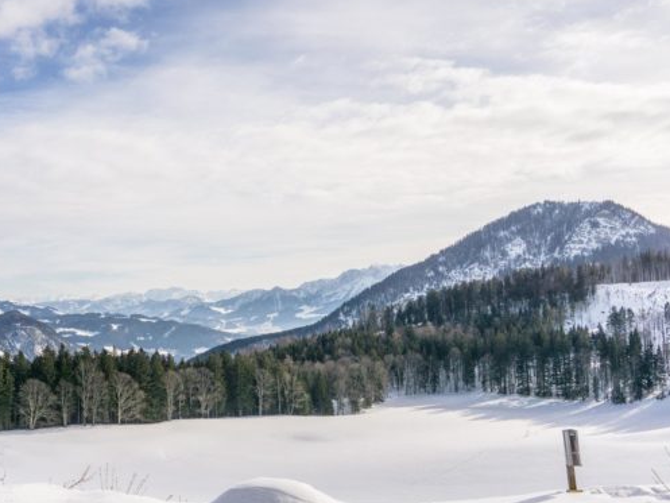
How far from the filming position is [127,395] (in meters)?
59.5

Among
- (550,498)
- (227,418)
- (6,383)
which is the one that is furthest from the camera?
(227,418)

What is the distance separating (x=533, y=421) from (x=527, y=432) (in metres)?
20.3

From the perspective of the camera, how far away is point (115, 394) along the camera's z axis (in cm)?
5952

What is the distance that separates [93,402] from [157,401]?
720 centimetres

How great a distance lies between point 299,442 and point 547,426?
32096 millimetres

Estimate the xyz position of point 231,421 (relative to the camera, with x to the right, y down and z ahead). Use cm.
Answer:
(-1102, 1799, 6209)

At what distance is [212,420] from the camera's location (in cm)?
6244

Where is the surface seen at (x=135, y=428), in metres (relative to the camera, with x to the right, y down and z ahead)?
(-19.23, 17.06, 55.77)

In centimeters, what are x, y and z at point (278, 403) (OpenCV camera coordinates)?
(-748, 1987, 7709)

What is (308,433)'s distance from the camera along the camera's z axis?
54.5 m

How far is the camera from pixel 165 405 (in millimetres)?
64297

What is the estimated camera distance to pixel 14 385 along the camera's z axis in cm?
5551

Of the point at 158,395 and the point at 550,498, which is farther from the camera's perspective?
the point at 158,395

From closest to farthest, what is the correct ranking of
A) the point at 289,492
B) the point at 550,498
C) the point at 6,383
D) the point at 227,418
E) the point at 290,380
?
the point at 289,492 < the point at 550,498 < the point at 6,383 < the point at 227,418 < the point at 290,380

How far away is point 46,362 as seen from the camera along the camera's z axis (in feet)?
191

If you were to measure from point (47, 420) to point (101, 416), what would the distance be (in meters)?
5.34

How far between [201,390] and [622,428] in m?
48.0

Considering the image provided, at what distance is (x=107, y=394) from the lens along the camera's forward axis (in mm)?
58872

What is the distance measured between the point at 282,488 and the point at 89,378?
54560mm

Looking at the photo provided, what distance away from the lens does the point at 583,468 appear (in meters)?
29.6

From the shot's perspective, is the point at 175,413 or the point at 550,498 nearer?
the point at 550,498

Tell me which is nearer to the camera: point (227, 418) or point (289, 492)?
point (289, 492)
